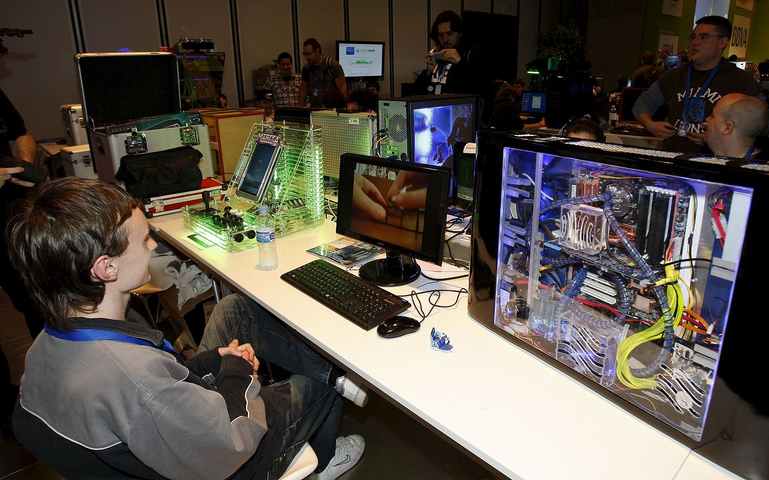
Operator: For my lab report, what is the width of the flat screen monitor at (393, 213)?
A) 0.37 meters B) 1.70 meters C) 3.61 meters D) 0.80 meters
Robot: A) 0.37 meters
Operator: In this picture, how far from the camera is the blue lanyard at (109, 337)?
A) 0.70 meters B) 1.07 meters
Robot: B) 1.07 meters
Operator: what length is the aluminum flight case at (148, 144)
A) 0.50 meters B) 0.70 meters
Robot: A) 0.50 meters
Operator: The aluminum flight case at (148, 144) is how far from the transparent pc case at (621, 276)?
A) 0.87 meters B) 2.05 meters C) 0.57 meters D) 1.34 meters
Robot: B) 2.05 meters
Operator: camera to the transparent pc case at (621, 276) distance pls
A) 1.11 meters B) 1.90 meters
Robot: A) 1.11 meters
